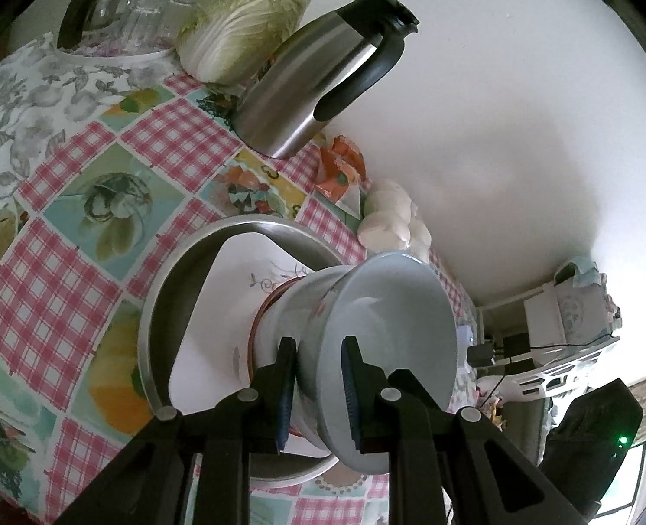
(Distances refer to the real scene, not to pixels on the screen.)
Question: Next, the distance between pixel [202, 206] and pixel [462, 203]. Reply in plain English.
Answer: distance from pixel [202, 206] to pixel [462, 203] is roughly 53.7 centimeters

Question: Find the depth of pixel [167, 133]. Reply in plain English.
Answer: The z-distance from the camera to pixel [167, 133] is 24.8 centimeters.

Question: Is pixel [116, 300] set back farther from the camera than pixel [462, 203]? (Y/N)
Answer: N.

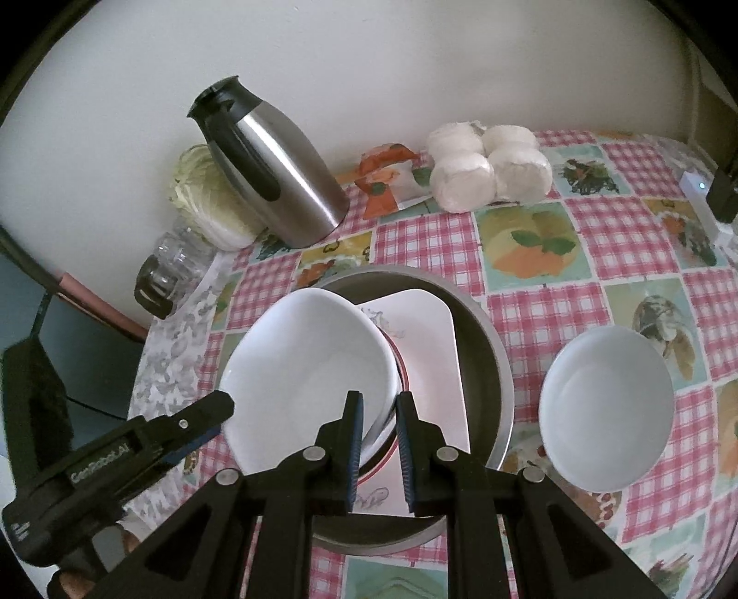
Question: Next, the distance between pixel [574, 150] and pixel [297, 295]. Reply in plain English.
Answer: distance from pixel [574, 150] to pixel [297, 295] is roughly 43.7 centimeters

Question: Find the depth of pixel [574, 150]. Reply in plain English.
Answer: The z-distance from the camera to pixel [574, 150] is 28.2 centimeters.

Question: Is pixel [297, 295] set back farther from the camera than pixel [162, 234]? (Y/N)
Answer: N.

